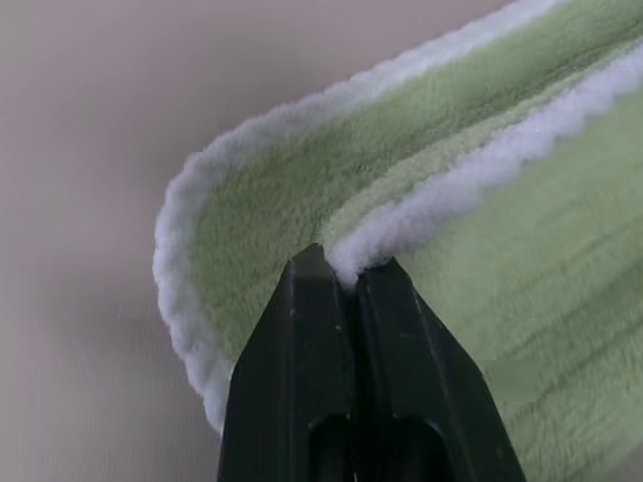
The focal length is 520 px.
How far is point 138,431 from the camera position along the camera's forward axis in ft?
0.370

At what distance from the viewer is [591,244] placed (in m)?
0.133

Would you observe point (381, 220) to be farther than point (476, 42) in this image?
No

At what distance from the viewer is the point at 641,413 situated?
117 mm

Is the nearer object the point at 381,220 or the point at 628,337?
the point at 381,220

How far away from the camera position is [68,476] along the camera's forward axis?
0.110 meters

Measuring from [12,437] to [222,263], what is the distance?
6.2cm

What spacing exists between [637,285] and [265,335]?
105 millimetres

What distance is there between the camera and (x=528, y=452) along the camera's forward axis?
10.6 centimetres

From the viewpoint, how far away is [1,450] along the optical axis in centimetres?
11.1

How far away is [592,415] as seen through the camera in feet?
0.375

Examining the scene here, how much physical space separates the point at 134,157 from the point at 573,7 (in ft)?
0.466

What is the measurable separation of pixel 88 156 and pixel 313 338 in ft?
0.311

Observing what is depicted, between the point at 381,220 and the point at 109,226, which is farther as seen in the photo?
the point at 109,226

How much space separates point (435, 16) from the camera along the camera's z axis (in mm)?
159

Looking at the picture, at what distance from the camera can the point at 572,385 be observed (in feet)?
0.383

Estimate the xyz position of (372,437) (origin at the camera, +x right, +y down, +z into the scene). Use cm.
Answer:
(0.6, 2.4, 6.4)

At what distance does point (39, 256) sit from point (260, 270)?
0.194 feet

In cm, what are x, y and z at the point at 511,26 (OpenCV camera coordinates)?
(5.7, -6.5, 15.6)

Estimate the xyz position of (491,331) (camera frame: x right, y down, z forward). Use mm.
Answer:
(38, 20, 117)

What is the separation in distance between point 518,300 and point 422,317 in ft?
0.199
